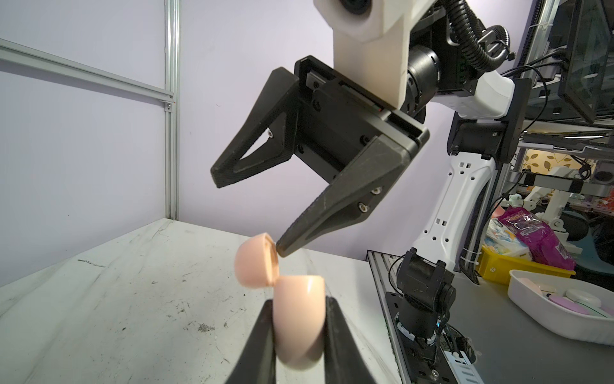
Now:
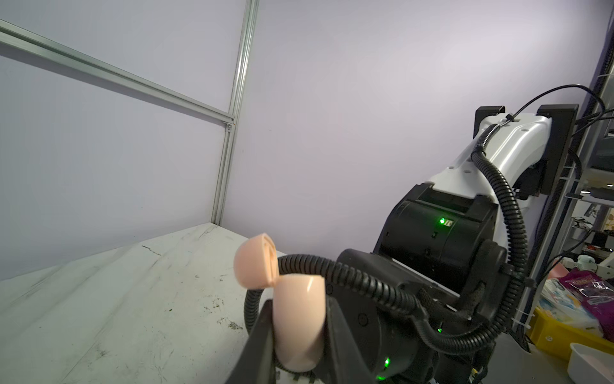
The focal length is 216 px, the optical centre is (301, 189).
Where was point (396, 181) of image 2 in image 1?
hidden
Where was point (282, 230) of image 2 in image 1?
[247, 214]
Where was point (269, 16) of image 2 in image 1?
out of view
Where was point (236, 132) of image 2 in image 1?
[178, 111]
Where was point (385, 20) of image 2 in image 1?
out of view
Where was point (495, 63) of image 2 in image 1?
hidden
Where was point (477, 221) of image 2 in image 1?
moved
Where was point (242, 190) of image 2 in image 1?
[196, 177]
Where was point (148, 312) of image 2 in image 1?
[94, 338]
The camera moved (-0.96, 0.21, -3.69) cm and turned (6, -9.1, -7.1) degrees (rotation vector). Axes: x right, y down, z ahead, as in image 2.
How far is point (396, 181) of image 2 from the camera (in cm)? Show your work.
Match in image 1: hidden, so can't triangulate
Depth by eye: about 68.6 cm
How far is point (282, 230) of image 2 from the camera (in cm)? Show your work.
Match in image 1: (247, 214)
Lens distortion: small
With the camera's turn undone = (247, 214) rotated by (-6, 9.1, 7.1) degrees = (278, 232)
Parallax in x = 278 - 282 = -4 px, too small to triangulate
Depth by eye: about 82.6 cm
